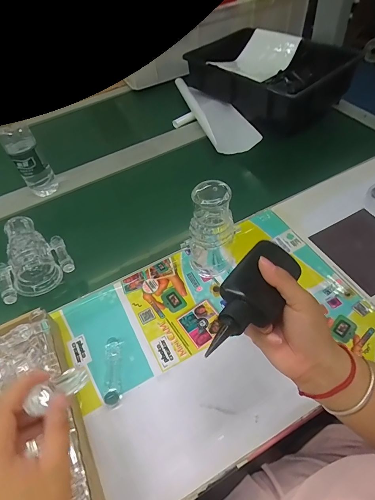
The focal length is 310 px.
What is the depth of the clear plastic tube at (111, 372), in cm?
45.4
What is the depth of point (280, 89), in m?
0.786
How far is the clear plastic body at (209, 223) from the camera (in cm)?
49.2
